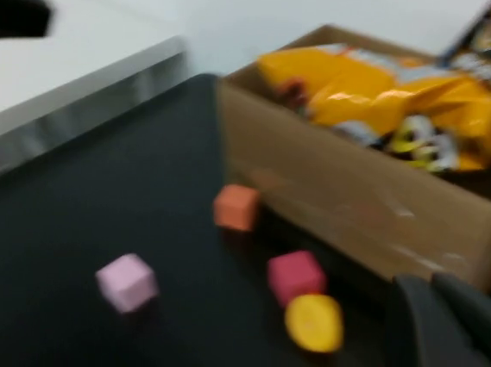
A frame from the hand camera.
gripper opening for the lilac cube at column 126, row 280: 5.2 centimetres
